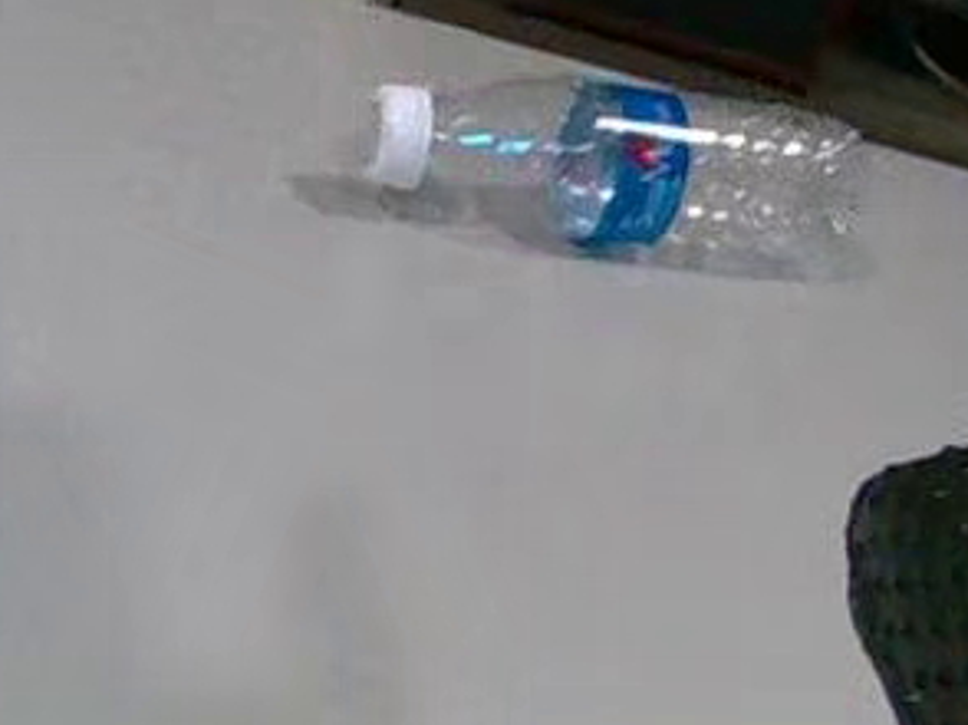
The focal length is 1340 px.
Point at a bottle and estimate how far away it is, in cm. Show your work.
Location: (623, 169)
Opposite edges: (374, 136), (854, 199)
Size in the image = √((854 - 374)² + (199 - 136)²) = 484 px
Real size ≈ 15.4 cm
Depth = focal length · real size / size in the image = 1340 · 15.4 / 484 = 42.6 cm
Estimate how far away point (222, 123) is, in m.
0.434
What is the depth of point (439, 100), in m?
0.400
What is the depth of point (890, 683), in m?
0.098
